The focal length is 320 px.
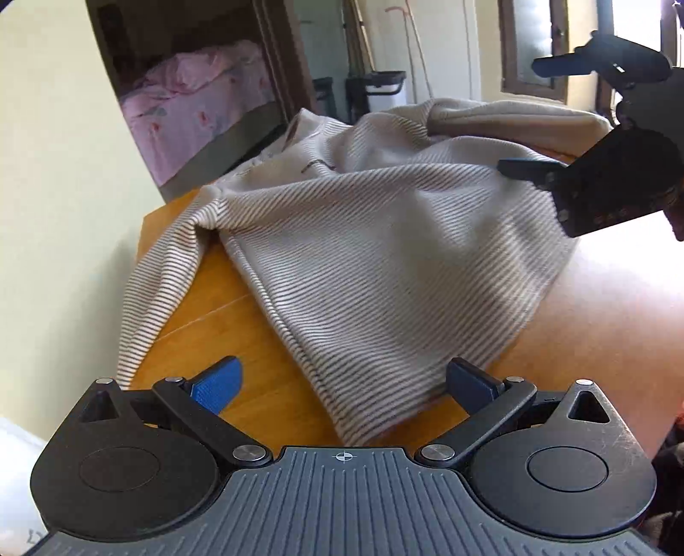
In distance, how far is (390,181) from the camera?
0.25 m

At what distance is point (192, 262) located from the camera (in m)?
0.25

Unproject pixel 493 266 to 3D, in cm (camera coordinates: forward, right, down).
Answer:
(17.4, 8.8, -1.0)

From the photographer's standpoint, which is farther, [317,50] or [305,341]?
[317,50]

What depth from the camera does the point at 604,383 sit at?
5.26 inches

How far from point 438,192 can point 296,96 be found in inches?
41.23

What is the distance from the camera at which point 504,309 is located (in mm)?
160

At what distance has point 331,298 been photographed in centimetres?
20.6

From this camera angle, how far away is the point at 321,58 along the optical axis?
1.53 m

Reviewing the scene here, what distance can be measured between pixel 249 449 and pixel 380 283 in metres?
0.15

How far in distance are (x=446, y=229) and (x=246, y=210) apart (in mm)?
165

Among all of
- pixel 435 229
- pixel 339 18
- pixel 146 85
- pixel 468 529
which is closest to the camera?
pixel 468 529

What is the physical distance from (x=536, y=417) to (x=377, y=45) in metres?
1.97

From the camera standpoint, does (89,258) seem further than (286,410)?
Yes

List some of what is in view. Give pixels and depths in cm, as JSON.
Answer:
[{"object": "striped shirt", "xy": [385, 257], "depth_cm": 21.9}, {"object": "wooden table", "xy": [240, 342], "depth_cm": 20.6}]

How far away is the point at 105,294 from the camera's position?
0.38 meters

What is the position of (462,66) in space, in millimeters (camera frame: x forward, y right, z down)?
(1415, 673, -1226)

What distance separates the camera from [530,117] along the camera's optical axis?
0.26m
